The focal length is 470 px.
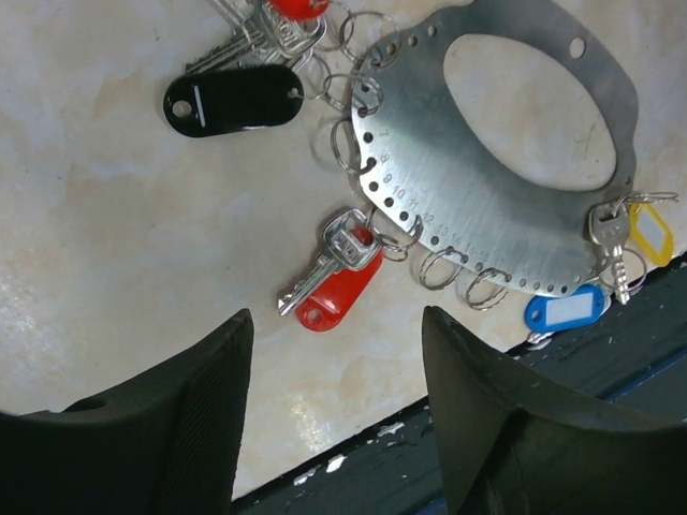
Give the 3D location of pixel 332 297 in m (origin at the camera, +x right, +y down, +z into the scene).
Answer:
(-0.005, 0.017, 0.198)

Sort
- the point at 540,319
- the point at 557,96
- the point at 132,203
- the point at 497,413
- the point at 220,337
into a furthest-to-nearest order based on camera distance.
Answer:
the point at 540,319
the point at 557,96
the point at 132,203
the point at 220,337
the point at 497,413

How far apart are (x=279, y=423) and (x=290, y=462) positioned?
0.94 inches

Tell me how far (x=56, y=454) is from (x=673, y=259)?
31.4 cm

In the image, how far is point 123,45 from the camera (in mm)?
150

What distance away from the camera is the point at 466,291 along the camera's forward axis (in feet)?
0.735

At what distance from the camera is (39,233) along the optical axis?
6.19 inches

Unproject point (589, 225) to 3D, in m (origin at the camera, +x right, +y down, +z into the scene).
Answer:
(0.125, -0.016, 0.235)

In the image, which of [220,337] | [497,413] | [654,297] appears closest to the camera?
[497,413]

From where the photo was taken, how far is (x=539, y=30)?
19.8cm

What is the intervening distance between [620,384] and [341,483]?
18.2 centimetres

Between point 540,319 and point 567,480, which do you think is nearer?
point 567,480

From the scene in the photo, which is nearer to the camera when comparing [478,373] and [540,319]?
[478,373]

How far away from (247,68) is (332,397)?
0.146 metres

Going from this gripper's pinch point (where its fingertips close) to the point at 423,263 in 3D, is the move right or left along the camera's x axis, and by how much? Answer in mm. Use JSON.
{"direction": "right", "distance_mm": 37}

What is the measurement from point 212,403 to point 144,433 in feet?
0.109

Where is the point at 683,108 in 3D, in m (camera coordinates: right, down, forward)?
(0.175, -0.077, 0.238)

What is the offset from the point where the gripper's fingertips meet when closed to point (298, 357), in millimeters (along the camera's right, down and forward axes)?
(-19, 25, 56)

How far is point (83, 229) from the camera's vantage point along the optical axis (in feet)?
0.529

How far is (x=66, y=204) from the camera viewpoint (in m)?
0.157

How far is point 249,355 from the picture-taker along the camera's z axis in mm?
136

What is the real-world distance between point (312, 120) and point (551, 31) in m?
0.114

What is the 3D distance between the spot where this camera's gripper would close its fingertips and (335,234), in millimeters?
52

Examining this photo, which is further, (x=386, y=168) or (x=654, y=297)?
(x=654, y=297)

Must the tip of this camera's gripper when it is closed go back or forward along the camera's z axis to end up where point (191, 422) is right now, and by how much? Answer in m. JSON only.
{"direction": "back", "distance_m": 0.067}

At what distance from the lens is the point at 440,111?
19.3 centimetres

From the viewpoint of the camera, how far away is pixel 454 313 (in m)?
0.227
